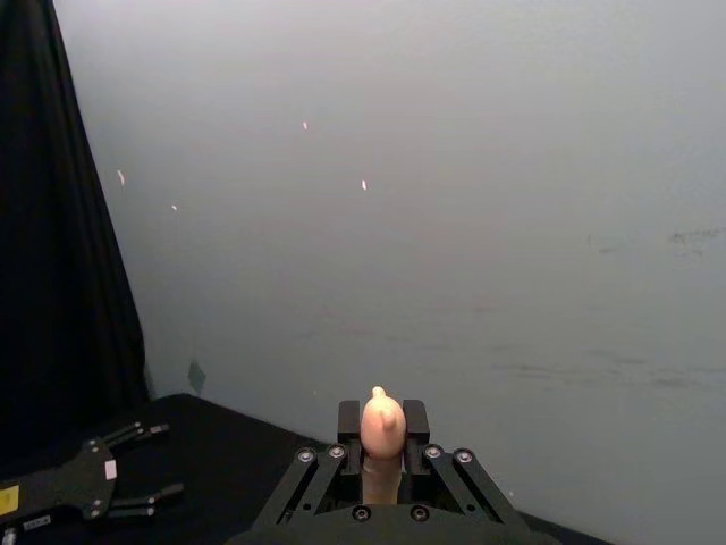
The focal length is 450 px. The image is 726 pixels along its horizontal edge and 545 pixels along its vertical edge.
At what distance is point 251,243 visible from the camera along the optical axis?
665 millimetres

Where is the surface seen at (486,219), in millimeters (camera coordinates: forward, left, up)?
(429, -121, 51)

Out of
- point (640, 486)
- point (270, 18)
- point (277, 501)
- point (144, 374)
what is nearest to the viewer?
point (277, 501)

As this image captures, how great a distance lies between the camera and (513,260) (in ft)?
1.378

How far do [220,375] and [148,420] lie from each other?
0.156 metres

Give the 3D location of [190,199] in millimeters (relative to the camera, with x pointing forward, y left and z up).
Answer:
(744, 284, 123)

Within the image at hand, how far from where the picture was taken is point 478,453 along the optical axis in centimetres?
49.0

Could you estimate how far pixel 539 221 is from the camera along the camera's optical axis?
39.8 cm

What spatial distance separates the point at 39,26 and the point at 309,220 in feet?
2.552

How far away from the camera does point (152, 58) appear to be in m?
0.729

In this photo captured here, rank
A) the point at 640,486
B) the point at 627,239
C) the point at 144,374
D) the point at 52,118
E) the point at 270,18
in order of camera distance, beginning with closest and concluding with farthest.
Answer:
the point at 627,239 < the point at 640,486 < the point at 270,18 < the point at 52,118 < the point at 144,374

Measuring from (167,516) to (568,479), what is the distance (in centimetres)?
45.8

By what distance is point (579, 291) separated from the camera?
0.388 meters

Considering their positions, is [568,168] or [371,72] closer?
[568,168]

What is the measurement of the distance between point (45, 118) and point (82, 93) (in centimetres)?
8.9

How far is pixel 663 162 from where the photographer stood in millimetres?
331

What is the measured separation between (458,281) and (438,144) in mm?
139

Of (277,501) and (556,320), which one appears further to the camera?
(556,320)

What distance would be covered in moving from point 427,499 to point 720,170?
0.325 m

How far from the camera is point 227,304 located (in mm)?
740

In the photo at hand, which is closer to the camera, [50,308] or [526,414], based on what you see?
[526,414]

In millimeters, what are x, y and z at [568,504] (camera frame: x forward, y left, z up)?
(436, -206, -228)

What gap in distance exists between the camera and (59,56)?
0.907 m
